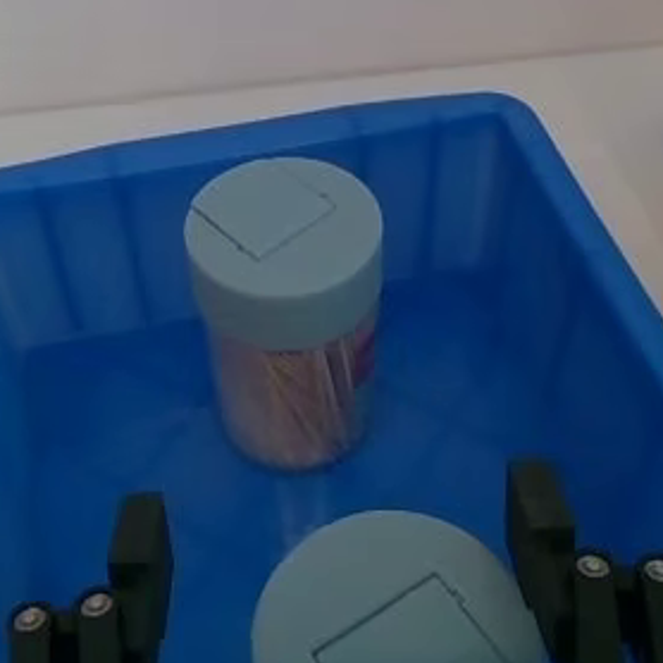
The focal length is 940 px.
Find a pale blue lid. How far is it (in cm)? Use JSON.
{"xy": [284, 232], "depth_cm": 21.6}
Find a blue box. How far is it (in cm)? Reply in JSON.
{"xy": [63, 385], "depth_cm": 28.4}
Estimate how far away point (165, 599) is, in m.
0.16
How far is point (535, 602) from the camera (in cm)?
15.6
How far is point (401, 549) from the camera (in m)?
0.16
